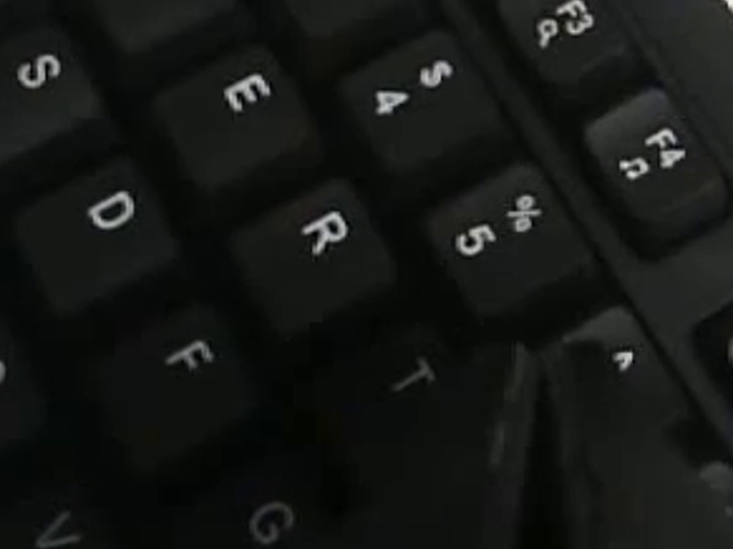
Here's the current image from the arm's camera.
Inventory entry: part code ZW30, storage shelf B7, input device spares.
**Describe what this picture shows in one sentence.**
A dim close-up shows part of a black keyboard at an angle, with white letters, numbers and symbols on its keys and dark shapes at the lower right.

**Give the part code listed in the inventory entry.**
ZW30

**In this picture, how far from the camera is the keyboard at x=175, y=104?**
14.4 centimetres

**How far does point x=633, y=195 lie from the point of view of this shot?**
13.5 centimetres

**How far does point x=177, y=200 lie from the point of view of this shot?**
14.2 centimetres

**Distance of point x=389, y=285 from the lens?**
13.7 centimetres

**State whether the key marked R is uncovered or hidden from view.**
Uncovered

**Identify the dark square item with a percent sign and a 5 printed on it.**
It is the 5 key of a keyboard.

